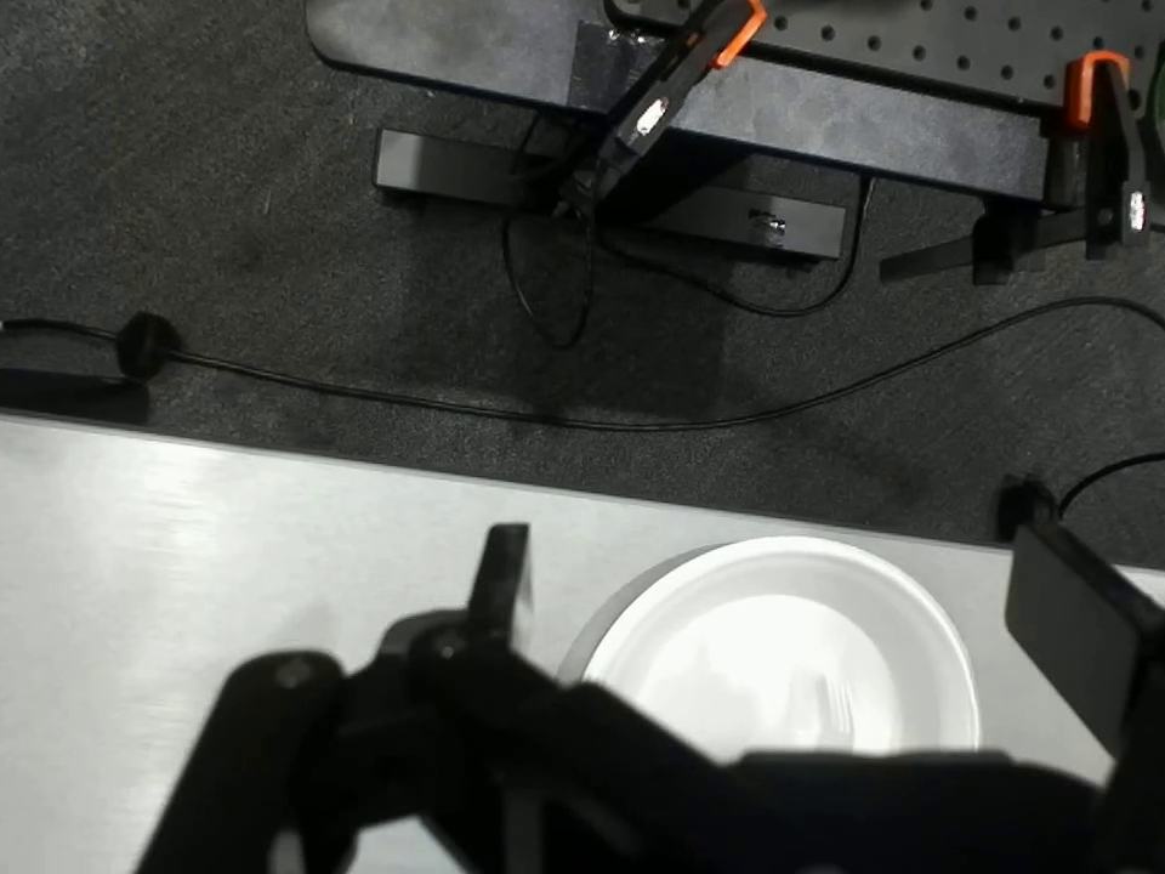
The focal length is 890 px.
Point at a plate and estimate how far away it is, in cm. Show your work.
Location: (761, 657)
Opposite edges: (570, 654), (960, 638)
Size in pixels = √((960 − 570)² + (654 − 638)²) = 390 px
Real size ≈ 21.6 cm
Distance from the camera = focal length × real size / size in pixels = 890 × 21.6 / 390 = 49.3 cm
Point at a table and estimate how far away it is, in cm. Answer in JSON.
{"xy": [107, 486], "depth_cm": 42.1}
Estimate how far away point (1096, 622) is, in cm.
13.2
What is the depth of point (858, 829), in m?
0.08
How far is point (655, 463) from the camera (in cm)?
128.4
